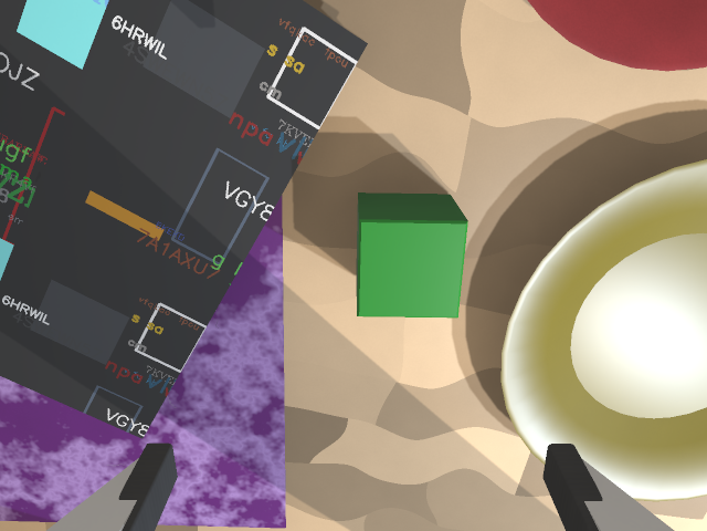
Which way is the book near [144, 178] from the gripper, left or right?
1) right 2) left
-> 2) left
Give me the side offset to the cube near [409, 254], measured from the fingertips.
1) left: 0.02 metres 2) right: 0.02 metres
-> 2) right: 0.02 metres
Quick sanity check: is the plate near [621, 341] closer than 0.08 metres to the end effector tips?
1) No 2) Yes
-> 1) No
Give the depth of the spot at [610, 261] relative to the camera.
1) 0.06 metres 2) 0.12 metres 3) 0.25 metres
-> 3) 0.25 metres
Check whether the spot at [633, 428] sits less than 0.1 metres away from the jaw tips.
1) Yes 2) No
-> 2) No
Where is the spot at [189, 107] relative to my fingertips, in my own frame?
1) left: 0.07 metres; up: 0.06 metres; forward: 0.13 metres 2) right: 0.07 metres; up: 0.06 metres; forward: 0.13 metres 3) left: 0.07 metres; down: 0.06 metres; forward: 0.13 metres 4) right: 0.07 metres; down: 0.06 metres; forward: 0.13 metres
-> 1) left: 0.07 metres; up: 0.06 metres; forward: 0.13 metres
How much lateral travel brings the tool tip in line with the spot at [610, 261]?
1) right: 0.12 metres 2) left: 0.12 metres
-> 1) right: 0.12 metres
